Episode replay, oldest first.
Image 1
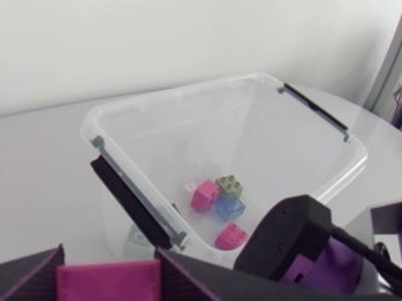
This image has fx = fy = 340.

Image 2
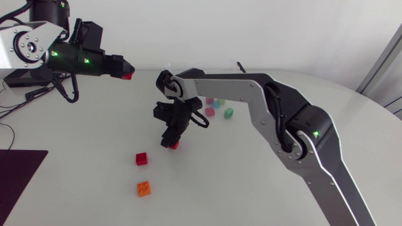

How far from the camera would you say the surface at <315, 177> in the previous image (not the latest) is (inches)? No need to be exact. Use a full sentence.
In camera coordinates, the surface at <315, 177> in the previous image (not the latest) has a depth of 17 in.

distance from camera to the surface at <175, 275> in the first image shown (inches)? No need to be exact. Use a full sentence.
From the lens, the surface at <175, 275> in the first image shown is about 3 in away.

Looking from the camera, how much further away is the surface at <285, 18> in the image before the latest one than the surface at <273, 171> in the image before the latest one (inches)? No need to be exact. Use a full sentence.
The surface at <285, 18> in the image before the latest one sits deeper in the scene than the surface at <273, 171> in the image before the latest one, by 14 in.

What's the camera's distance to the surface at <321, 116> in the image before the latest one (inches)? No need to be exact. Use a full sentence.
Along the camera's viewing axis, the surface at <321, 116> in the image before the latest one is 16 in out.

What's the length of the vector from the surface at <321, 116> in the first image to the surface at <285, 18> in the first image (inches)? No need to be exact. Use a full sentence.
The segment joining the surface at <321, 116> in the first image and the surface at <285, 18> in the first image has a length of 21 in.

